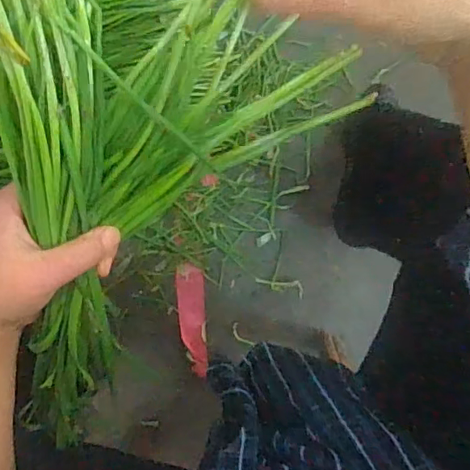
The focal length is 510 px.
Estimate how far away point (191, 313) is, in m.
0.82
